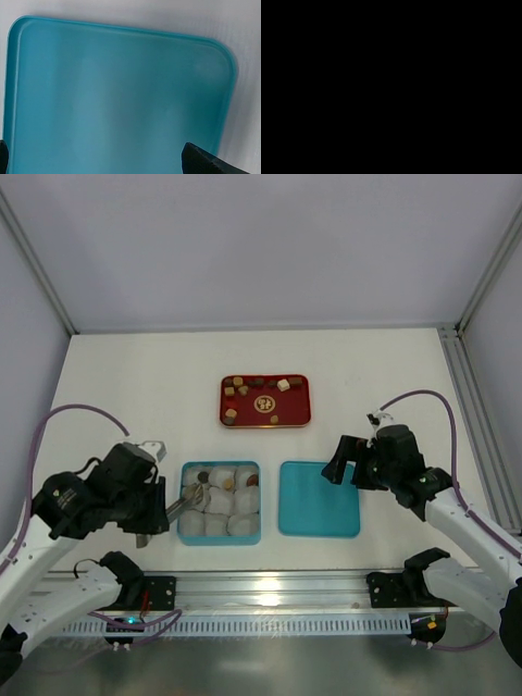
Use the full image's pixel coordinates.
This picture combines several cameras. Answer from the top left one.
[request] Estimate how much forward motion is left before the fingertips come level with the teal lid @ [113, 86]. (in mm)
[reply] About 79 millimeters along the axis.
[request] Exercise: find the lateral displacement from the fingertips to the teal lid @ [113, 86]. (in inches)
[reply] Roughly 0.5 inches to the right for the teal lid @ [113, 86].
